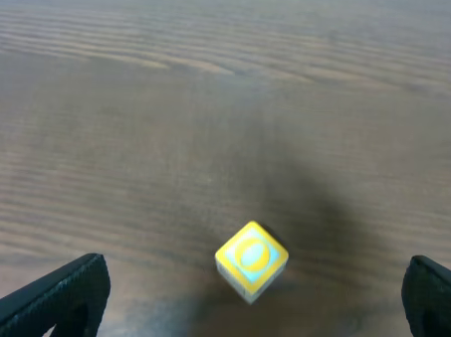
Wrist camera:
the cube @ [252, 257] depth along approach from the gripper tips: 6.2 cm
